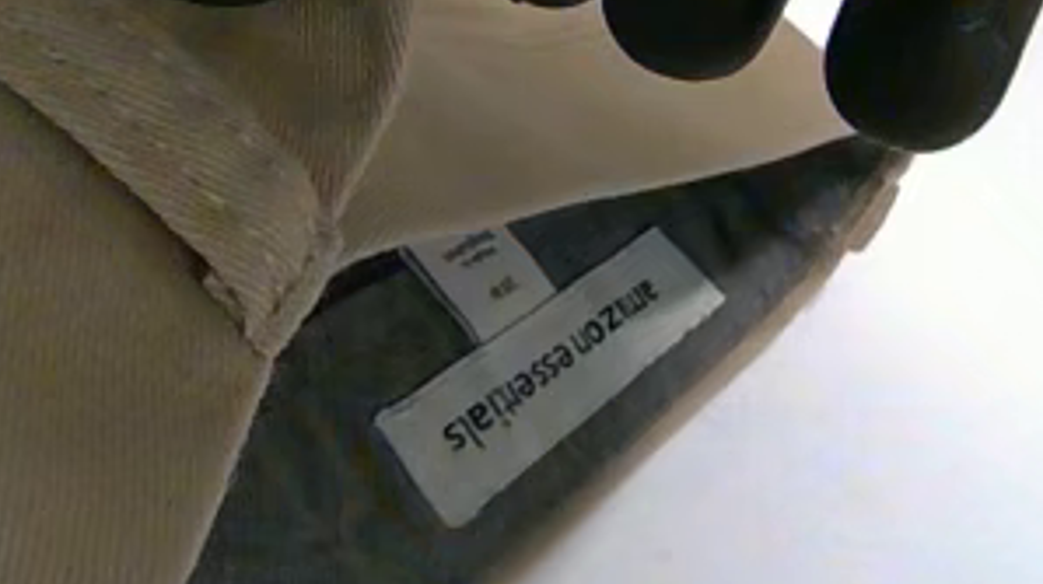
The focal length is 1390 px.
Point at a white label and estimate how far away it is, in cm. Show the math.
Pixel: (509, 400)
Opposite edges: (512, 326), (587, 414)
Size in the image = √((587 - 512)² + (414 - 326)²) = 116 px
Actual size ≈ 1.6 cm
Distance = focal length · actual size / size in the image = 1390 · 1.6 / 116 = 19.2 cm
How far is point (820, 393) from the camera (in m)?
0.226
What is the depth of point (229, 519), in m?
0.156
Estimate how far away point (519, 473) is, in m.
0.182
